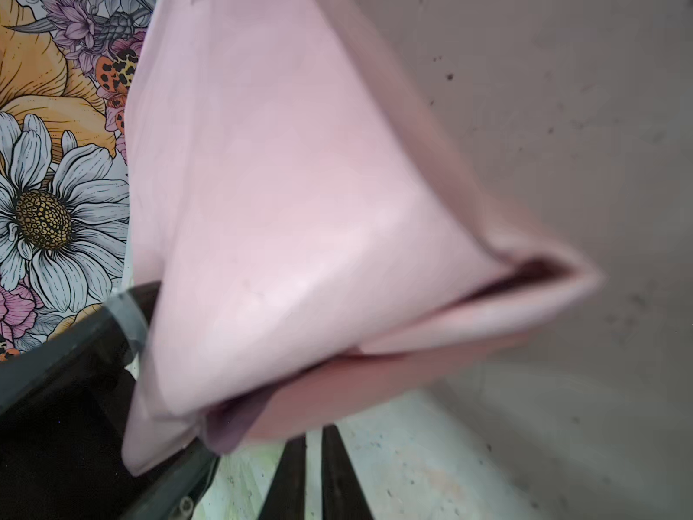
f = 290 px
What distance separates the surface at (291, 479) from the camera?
0.066 metres
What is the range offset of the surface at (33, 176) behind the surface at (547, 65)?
0.372 metres
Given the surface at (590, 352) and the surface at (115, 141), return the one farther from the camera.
The surface at (115, 141)
